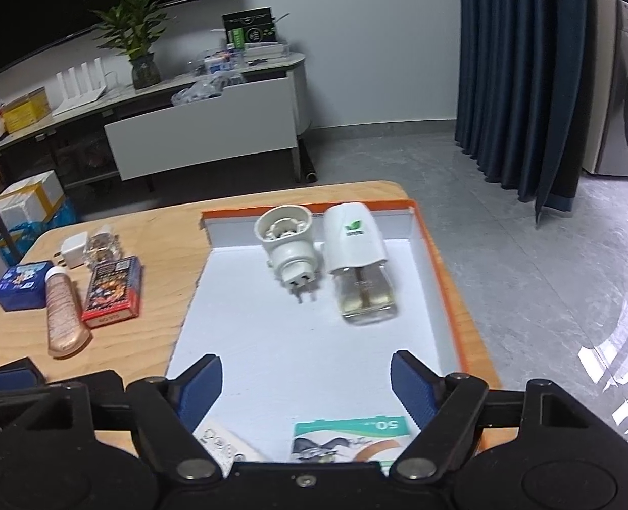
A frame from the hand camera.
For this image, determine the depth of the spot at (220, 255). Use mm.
Somewhere near 403 millimetres.

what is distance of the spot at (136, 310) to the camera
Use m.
Roughly 0.341 metres from the viewpoint.

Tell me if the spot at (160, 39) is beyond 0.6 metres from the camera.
yes

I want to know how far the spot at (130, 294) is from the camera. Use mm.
The spot at (130, 294) sits about 344 millimetres away.

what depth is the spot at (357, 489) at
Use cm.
Approximately 5.1 centimetres.

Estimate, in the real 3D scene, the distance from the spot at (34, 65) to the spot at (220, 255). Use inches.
Around 62.1 inches.

